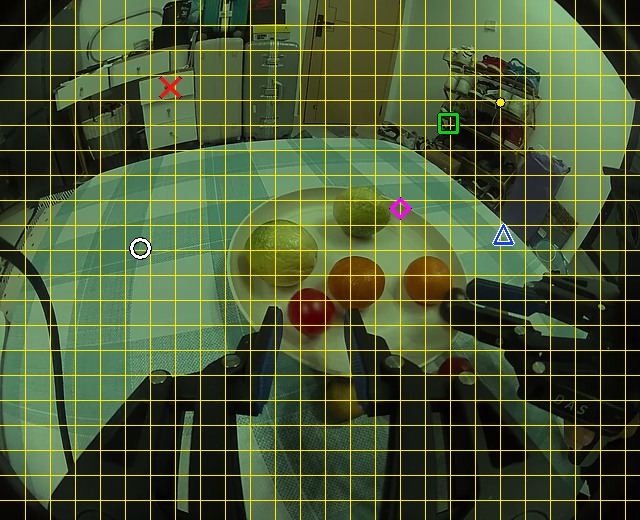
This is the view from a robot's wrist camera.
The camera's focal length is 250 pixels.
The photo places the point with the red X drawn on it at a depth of 122 cm.
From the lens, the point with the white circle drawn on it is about 20 cm away.
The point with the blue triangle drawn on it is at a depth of 29 cm.
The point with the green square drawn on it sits 174 cm from the camera.
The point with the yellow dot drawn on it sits 104 cm from the camera.
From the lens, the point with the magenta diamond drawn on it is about 25 cm away.
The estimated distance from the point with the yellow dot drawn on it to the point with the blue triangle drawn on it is 153 cm.
